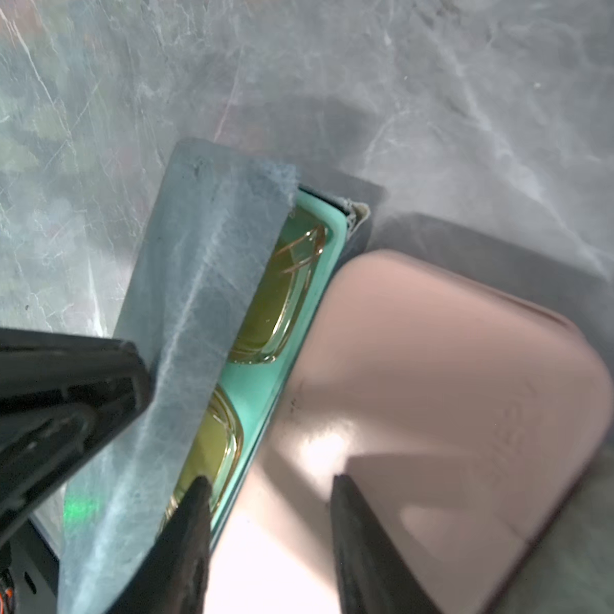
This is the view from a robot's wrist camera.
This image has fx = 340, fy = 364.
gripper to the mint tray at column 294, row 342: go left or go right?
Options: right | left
right

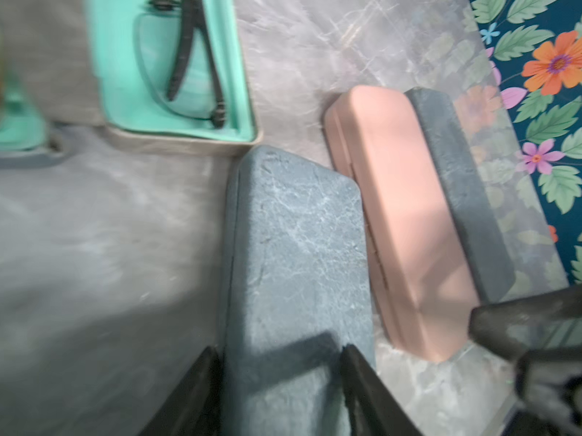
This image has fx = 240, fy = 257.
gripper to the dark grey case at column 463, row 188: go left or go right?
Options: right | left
right

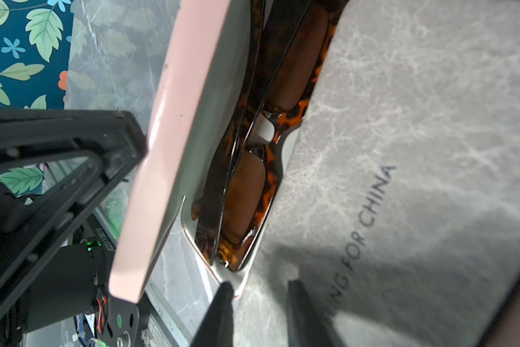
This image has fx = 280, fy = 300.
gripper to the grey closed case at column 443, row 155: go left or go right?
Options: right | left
right

